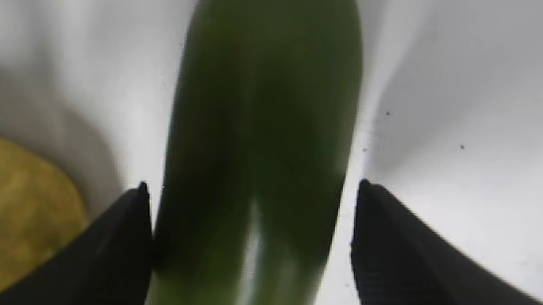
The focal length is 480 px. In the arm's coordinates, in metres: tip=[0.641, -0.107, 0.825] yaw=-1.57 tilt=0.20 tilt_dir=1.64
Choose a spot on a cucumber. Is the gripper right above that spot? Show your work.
Cucumber: pixel (265, 116)
Spot straight below the gripper: (252, 220)
Error right in the picture ~ 0.004 m
Error up in the picture ~ 0.034 m
Picture right, in the arm's axes = (cos(yaw), sin(yaw)) = (cos(-1.57), sin(-1.57)) = (0.001, -1.000)
Picture up, in the arm's axes = (-sin(yaw), cos(yaw)) = (1.000, 0.001)
Move = error right * picture right + error up * picture up = 0.004 * (0.001, -1.000) + 0.034 * (1.000, 0.001) = (0.034, -0.004) m
New position = tip + move = (0.641, -0.107) + (0.034, -0.004) = (0.675, -0.111) m
Length of the move = sqrt(0.034**2 + (-0.004)**2) = 0.034 m
Lined up (within 0.02 m)? 0.034 >= 0.02, so no
